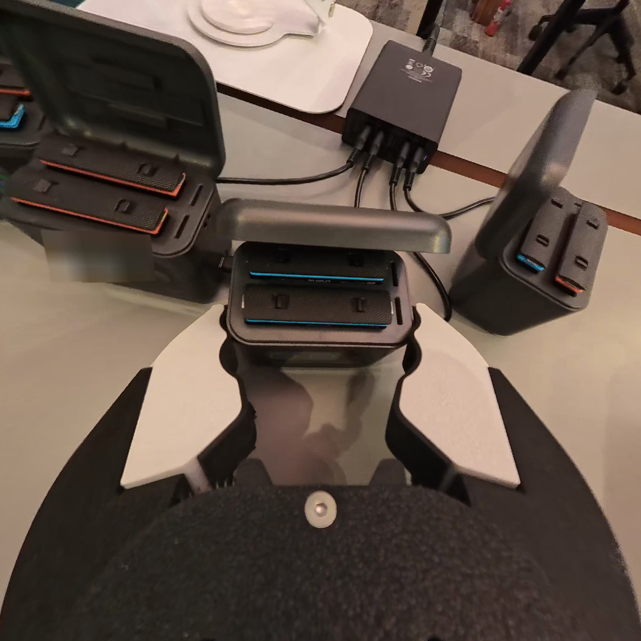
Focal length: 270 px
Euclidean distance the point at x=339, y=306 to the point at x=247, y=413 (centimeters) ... 5.0
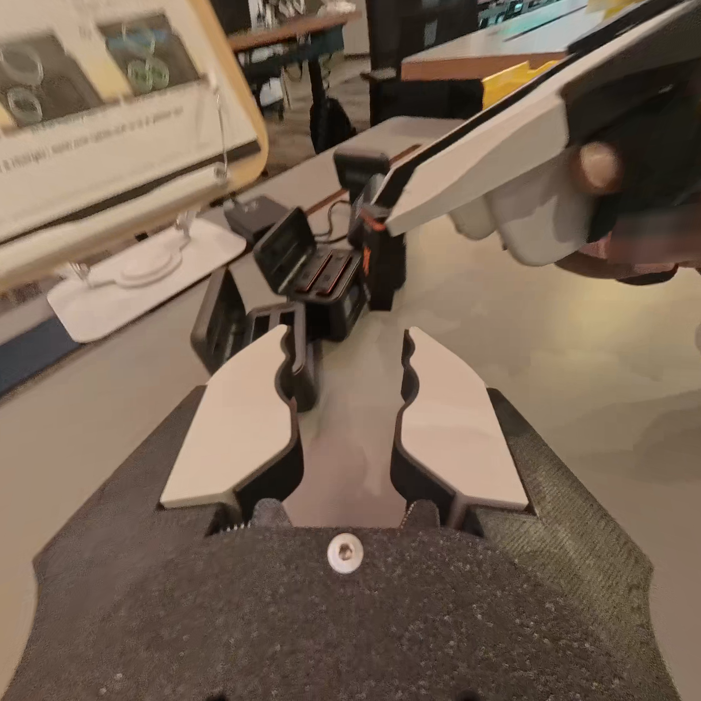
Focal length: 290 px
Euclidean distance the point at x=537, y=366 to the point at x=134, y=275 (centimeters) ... 44.9
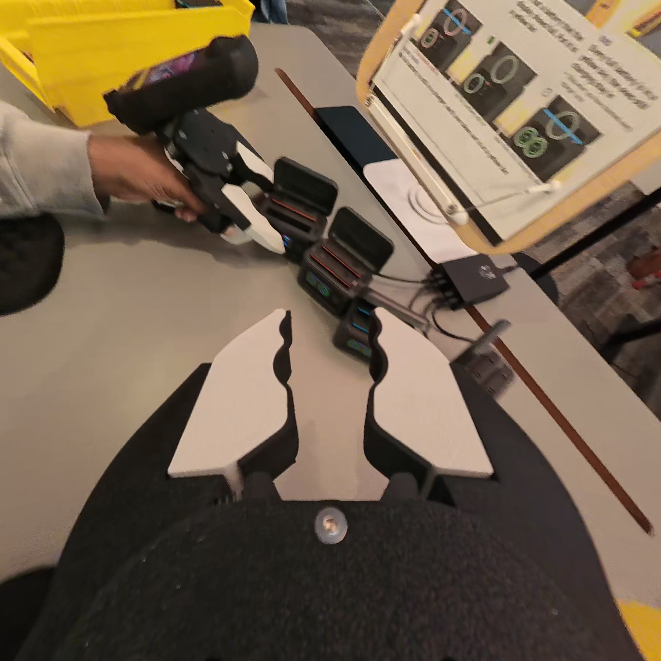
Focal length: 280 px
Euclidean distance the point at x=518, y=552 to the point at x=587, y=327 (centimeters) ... 205.4
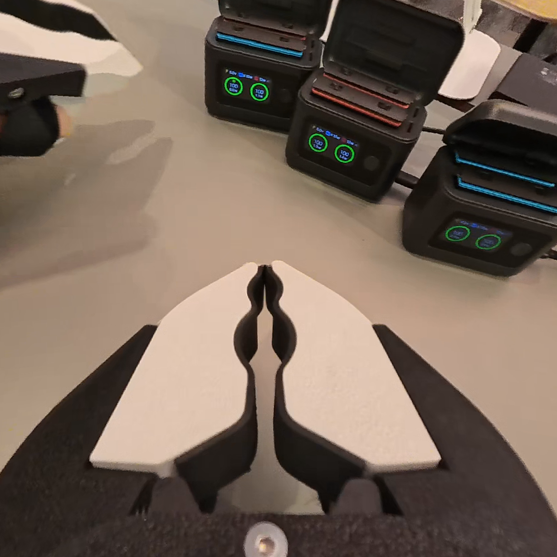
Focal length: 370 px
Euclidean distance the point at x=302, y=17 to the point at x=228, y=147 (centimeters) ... 10.5
